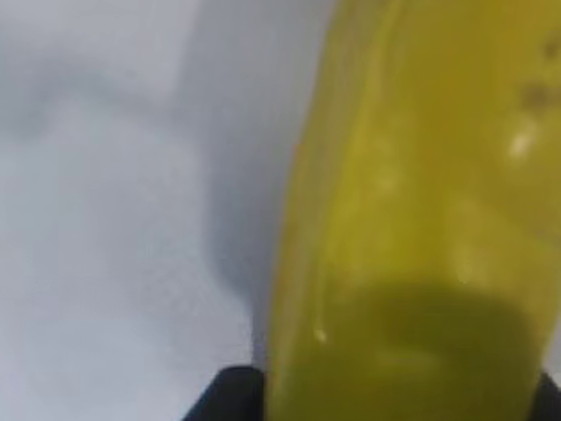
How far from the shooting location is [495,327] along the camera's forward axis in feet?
0.31

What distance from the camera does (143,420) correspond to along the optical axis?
5.66 inches

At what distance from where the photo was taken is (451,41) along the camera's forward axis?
0.289 ft

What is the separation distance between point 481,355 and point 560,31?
3.6 cm

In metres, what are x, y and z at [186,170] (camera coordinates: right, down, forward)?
(-0.014, -0.006, 0.130)

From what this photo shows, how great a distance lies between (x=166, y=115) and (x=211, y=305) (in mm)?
30

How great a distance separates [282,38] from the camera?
0.12m

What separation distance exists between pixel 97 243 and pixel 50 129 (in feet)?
0.06

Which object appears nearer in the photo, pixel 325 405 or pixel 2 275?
pixel 325 405

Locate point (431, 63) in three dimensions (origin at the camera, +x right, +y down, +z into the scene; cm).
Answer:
(1.6, -1.5, 8.9)

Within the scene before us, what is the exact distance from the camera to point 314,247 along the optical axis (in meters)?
0.10

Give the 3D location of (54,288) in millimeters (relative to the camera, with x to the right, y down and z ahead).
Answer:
(-34, 12, 138)

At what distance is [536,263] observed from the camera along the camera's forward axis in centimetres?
9.4

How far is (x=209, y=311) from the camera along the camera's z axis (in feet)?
0.45

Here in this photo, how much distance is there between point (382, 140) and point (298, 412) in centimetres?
3.2

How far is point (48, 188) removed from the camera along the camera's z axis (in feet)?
0.44

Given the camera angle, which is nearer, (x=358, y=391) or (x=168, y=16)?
(x=358, y=391)

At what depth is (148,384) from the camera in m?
0.14

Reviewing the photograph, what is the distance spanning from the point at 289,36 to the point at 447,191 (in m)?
0.04

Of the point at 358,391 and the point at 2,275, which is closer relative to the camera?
the point at 358,391

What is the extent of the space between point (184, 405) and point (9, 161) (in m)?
0.05
